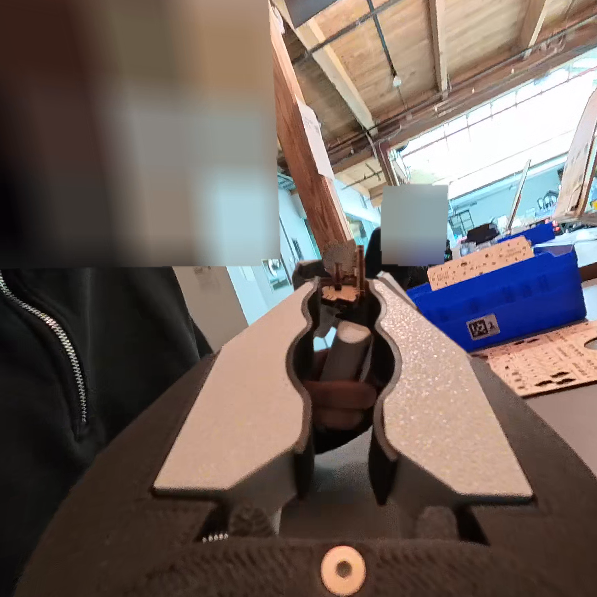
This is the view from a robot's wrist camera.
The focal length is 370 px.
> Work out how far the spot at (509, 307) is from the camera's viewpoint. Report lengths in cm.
About 48.0 centimeters.
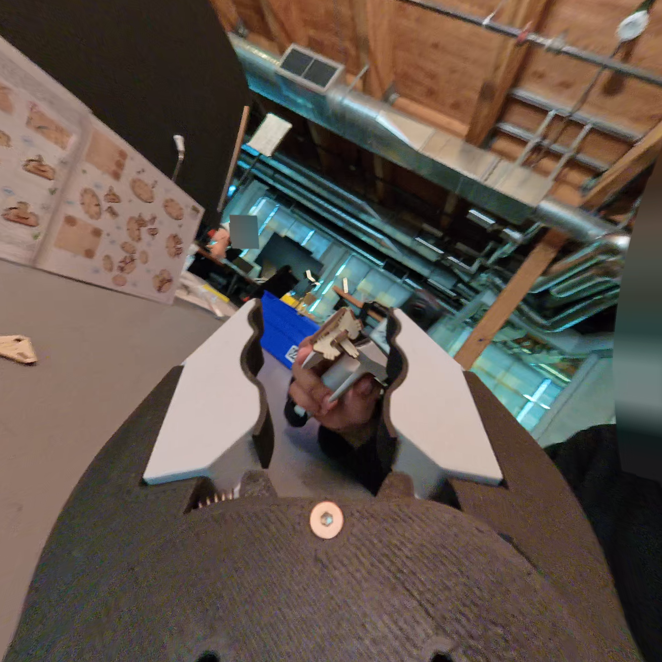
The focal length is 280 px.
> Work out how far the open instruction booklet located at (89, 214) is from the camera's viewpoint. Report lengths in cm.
About 30.6 centimeters.
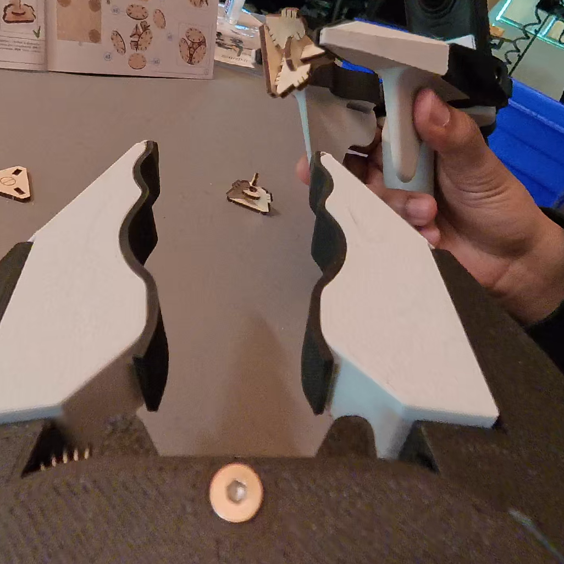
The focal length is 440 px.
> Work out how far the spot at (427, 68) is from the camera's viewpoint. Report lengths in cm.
About 16.8 centimeters.
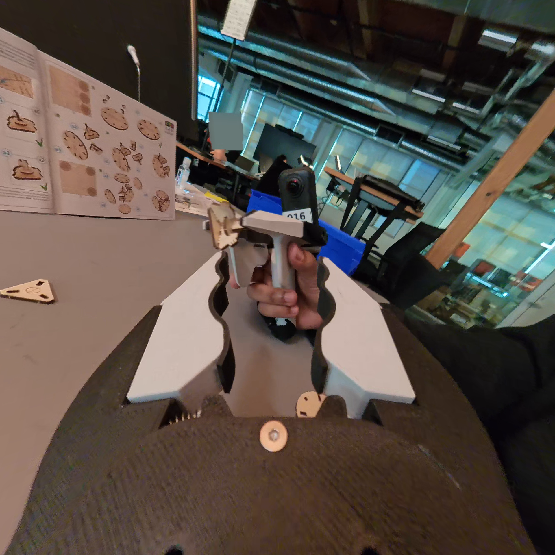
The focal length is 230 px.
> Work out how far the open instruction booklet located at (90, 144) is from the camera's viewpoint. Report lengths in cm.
About 30.1 centimeters.
